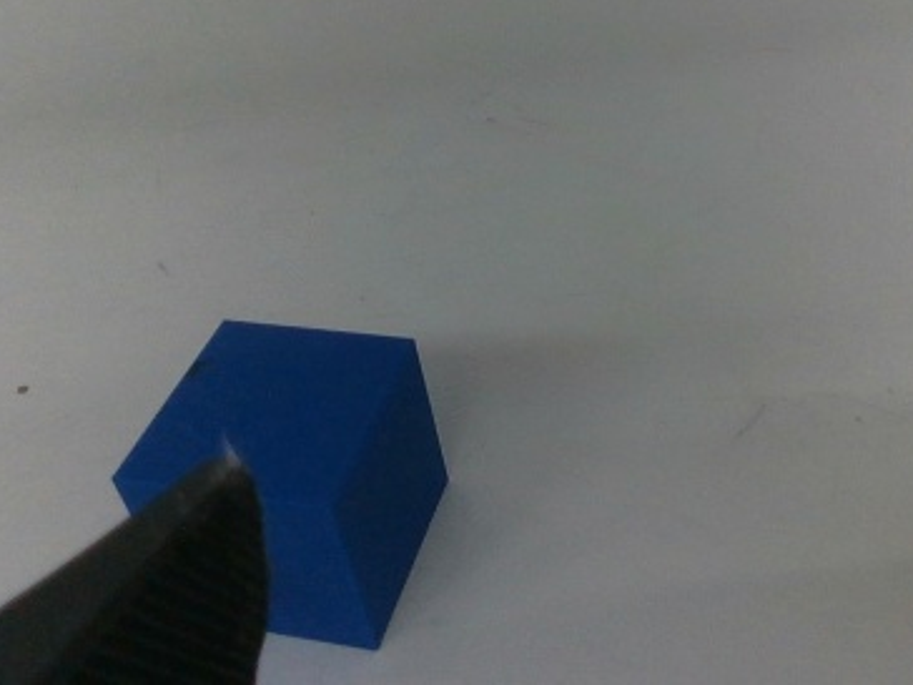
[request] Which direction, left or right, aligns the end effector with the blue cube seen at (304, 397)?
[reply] Left.
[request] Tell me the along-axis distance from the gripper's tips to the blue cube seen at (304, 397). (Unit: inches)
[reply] ~4.6 inches.
